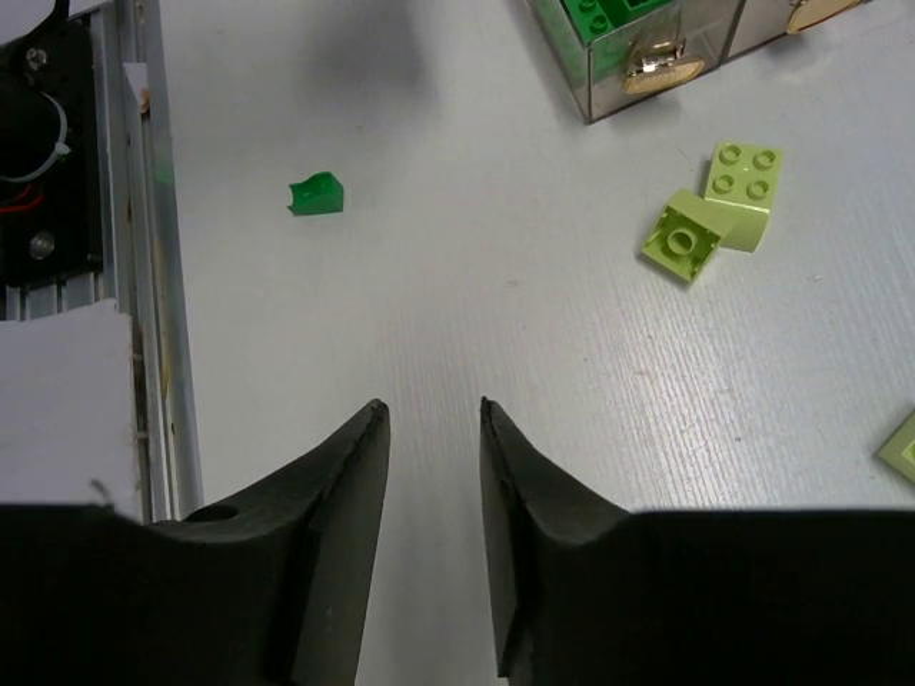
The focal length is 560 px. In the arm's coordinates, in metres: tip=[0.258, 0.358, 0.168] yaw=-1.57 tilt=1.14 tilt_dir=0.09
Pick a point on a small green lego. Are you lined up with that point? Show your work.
Small green lego: at (691, 227)
Where the gripper would land if it went straight down: (499, 451)
Gap right in the picture: about 0.098 m
Gap up in the picture: about 0.104 m
Picture right, in the arm's axes = (cos(yaw), sin(yaw)) = (cos(-1.57), sin(-1.57)) = (0.001, -1.000)
Picture up, in the arm's axes = (-sin(yaw), cos(yaw)) = (1.000, 0.001)
Move = gap right * picture right + gap up * picture up = 0.098 * (0.001, -1.000) + 0.104 * (1.000, 0.001) = (0.104, -0.098) m
Target = tip + move = (0.258, 0.358) + (0.104, -0.098) = (0.362, 0.260) m
Length of the move = sqrt(0.104^2 + (-0.098)^2) = 0.143 m
Lined up (within 0.02 m)? 0.143 >= 0.02, so no
